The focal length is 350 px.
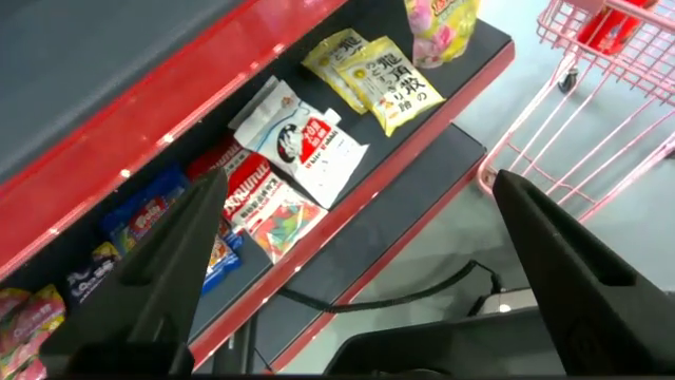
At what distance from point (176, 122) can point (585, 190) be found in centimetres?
115.0

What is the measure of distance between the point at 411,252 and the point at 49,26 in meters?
0.953

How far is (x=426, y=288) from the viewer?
1.015 meters

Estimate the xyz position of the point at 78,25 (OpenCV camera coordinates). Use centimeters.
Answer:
(-18.5, -12.5, 24.3)

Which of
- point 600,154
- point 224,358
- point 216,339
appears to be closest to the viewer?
point 216,339

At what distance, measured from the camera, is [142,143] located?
0.229 m

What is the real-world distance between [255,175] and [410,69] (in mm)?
356

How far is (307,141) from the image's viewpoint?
2.001ft

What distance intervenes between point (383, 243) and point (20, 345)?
77.3 centimetres

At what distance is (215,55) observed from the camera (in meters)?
0.230

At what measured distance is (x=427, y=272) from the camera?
1029 mm

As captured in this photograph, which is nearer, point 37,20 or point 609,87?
point 37,20

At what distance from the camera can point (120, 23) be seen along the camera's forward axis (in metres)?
0.235

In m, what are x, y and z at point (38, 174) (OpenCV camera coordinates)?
(-0.180, -0.016, 0.206)

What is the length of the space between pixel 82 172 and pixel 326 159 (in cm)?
41.9

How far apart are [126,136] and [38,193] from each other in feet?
0.197

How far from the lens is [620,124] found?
106.8 centimetres

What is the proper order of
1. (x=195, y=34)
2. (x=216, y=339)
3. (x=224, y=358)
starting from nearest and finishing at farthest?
1. (x=195, y=34)
2. (x=216, y=339)
3. (x=224, y=358)

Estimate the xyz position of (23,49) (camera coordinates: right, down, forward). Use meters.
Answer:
(-0.225, -0.109, 0.245)

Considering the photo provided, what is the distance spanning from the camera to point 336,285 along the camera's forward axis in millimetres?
949

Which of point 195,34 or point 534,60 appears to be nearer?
point 195,34

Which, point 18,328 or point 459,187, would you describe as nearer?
point 18,328

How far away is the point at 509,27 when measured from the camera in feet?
4.077
